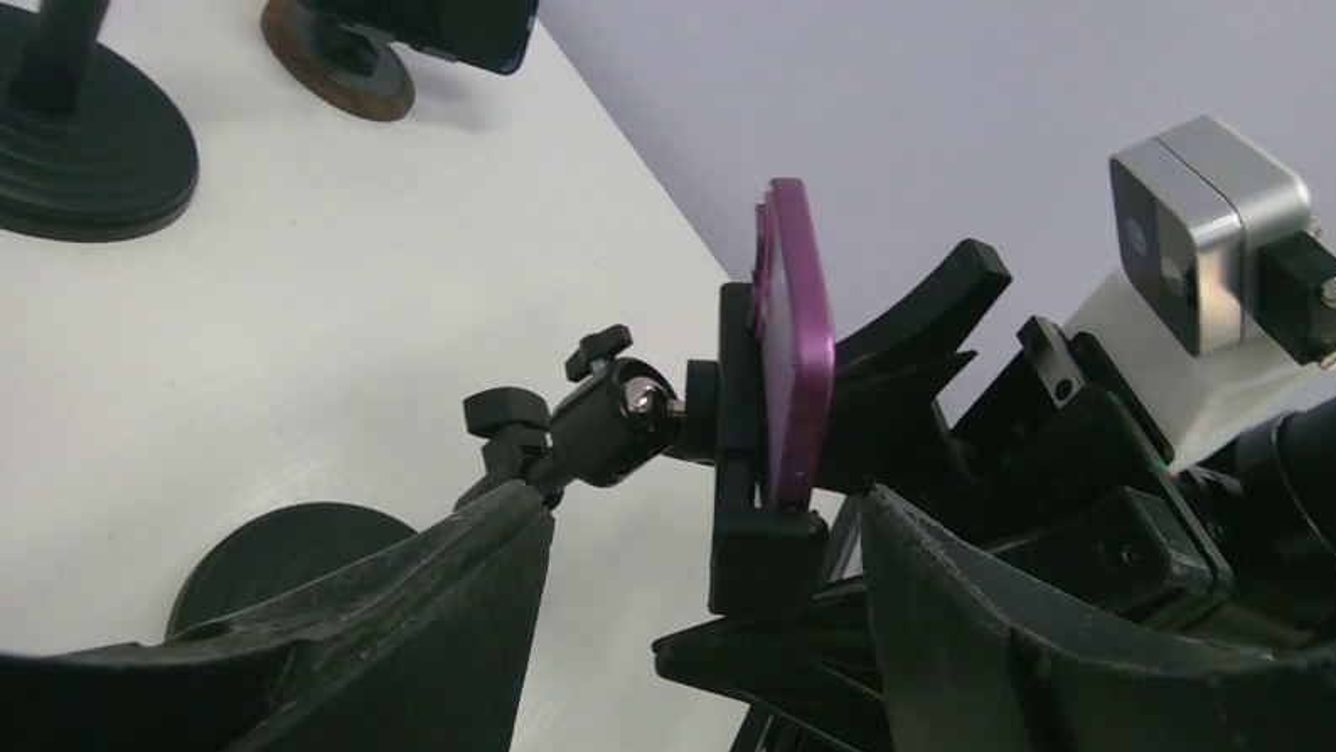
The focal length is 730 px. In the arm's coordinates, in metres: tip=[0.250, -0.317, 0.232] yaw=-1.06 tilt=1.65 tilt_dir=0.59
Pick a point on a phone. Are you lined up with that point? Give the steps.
Phone: at (790, 346)
Spot straight below the gripper: (701, 493)
Gap right in the picture ≈ -0.009 m, ignoring height (the point only appears right of the landing spot because of the viewpoint)
Gap up in the picture ≈ 0.012 m
Picture right, in the arm's axes = (cos(yaw), sin(yaw)) = (cos(-1.06), sin(-1.06)) = (0.489, -0.872)
Picture up, in the arm's axes = (-sin(yaw), cos(yaw)) = (0.872, 0.489)
Move = gap right × picture right + gap up × picture up = -0.009 × (0.489, -0.872) + 0.012 × (0.872, 0.489) = (0.006, 0.014) m
Target = tip + move = (0.250, -0.317) + (0.006, 0.014) = (0.256, -0.303) m
Length of the move = √(0.006² + 0.014²) = 0.015 m
Lined up (within 0.02 m)? 0.015 < 0.02, so yes
